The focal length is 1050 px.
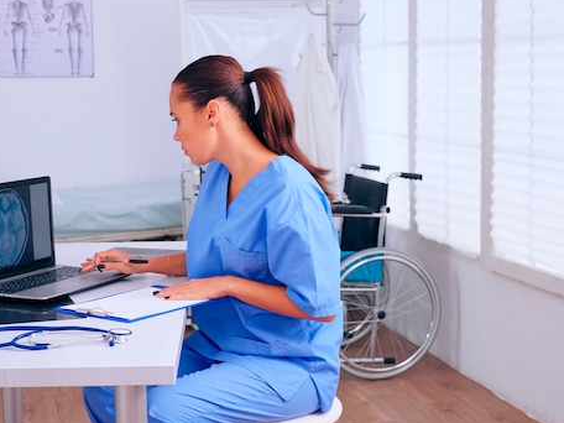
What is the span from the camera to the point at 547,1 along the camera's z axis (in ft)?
10.3

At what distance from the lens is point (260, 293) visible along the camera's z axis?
2.07 metres

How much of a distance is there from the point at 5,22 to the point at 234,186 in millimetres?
3192

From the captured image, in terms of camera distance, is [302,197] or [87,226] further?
[87,226]

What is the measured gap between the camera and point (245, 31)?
14.9 feet

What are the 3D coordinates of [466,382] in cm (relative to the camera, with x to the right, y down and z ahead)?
(66, 61, 376)

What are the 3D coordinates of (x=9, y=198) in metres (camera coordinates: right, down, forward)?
(-0.62, -0.03, 2.38)

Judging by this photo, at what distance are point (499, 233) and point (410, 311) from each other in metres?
0.84

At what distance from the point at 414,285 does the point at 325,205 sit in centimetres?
217

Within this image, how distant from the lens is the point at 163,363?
1717mm

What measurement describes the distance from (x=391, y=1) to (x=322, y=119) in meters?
0.65

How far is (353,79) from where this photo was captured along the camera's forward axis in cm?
453

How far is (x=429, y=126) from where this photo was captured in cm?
406

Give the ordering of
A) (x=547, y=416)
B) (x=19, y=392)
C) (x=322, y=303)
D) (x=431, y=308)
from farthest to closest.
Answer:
(x=431, y=308) → (x=547, y=416) → (x=19, y=392) → (x=322, y=303)

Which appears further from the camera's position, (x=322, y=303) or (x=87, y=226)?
(x=87, y=226)

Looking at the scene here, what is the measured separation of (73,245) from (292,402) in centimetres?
102

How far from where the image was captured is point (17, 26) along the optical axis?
16.7 ft

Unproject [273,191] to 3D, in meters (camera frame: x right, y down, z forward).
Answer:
(-0.02, -0.04, 2.14)

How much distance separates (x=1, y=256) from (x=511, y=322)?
5.97 feet

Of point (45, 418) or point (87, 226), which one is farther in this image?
point (87, 226)

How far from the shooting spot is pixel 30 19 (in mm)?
5096

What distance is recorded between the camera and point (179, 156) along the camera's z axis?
542 centimetres

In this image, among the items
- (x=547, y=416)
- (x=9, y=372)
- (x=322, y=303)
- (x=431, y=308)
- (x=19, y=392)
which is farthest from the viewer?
(x=431, y=308)
